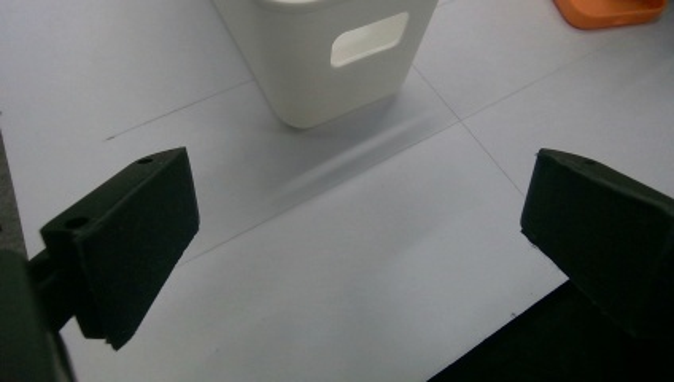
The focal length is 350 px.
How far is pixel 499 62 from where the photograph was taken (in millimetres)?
242

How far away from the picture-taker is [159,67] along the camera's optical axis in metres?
0.226

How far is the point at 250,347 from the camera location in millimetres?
160

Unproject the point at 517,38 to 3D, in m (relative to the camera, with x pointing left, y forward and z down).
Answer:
(-0.132, 0.252, -0.112)

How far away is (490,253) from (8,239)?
0.253 metres

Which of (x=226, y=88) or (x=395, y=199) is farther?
(x=226, y=88)

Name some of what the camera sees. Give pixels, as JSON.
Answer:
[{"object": "orange case", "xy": [608, 13]}, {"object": "long white bin", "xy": [334, 54]}]

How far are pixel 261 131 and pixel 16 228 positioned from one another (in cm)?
13.9

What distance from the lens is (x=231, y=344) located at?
160mm

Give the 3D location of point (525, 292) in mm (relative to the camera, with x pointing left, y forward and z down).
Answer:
(-97, 178, 52)

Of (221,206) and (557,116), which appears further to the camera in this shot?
(557,116)

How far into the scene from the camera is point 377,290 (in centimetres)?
17.4

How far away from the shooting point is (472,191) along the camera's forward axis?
0.200 meters

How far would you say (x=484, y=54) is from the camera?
24.4cm

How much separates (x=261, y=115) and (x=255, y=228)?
2.89 inches

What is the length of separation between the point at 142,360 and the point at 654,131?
1.065 ft

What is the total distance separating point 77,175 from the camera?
19.1 centimetres
